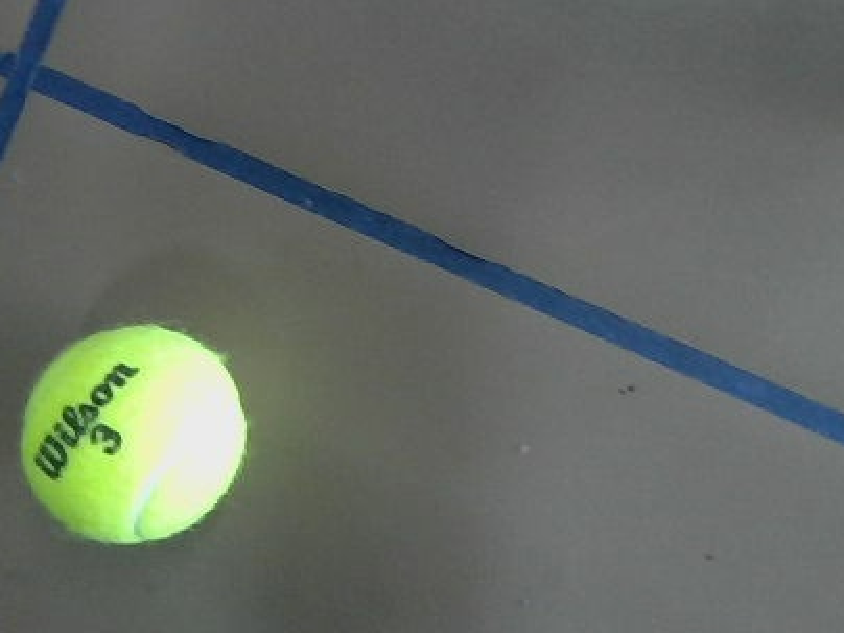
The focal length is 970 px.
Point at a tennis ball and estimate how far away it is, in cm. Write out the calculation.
Position in the image: (132, 439)
Edges: (21, 459), (242, 410)
Apparent span = √((242 − 21)² + (459 − 410)²) = 226 px
Real span ≈ 6.6 cm
Distance = focal length × real span ÷ apparent span = 970 × 6.6 ÷ 226 = 28.3 cm
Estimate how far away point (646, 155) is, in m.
0.336
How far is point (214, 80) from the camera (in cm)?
34.5
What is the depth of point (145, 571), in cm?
35.1
